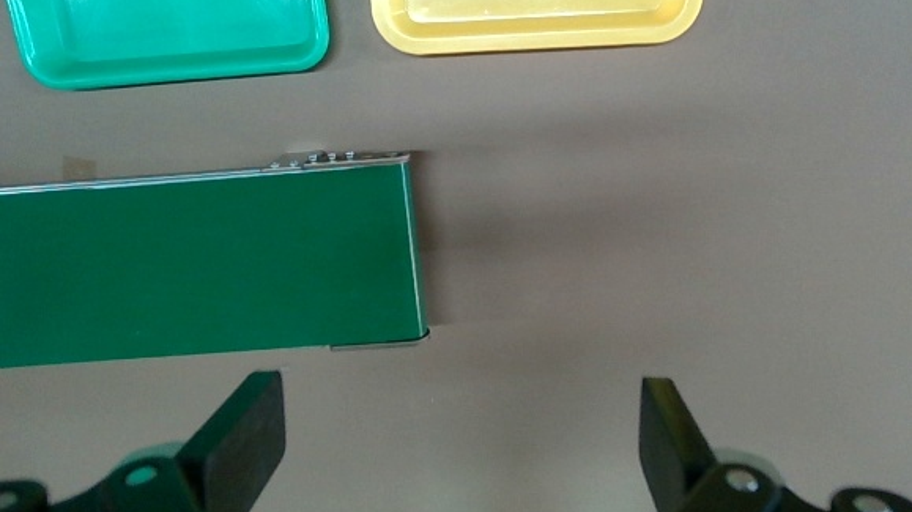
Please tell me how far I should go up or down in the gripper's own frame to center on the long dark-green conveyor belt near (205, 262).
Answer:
down 0.052 m
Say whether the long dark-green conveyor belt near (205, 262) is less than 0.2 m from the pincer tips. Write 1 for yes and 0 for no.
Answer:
0
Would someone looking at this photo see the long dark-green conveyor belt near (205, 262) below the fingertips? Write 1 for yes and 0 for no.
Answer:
0
